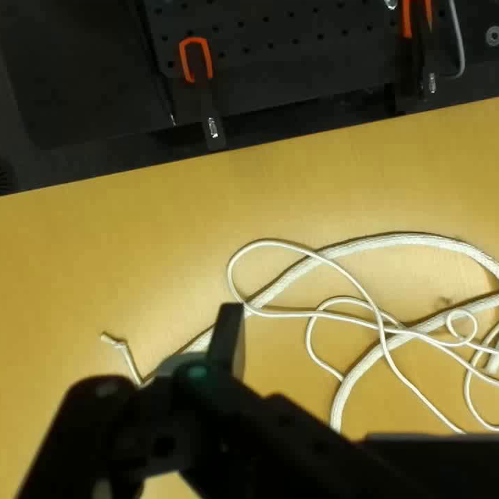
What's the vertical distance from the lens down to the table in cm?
57.0
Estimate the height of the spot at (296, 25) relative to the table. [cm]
2.9
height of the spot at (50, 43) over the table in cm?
2.2
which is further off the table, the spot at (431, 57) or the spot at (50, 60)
spot at (431, 57)
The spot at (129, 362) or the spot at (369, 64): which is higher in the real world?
spot at (369, 64)
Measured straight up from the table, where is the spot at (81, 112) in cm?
1.8
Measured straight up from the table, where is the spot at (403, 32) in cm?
2.8
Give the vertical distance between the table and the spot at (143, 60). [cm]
2.4
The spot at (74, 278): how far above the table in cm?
0.0
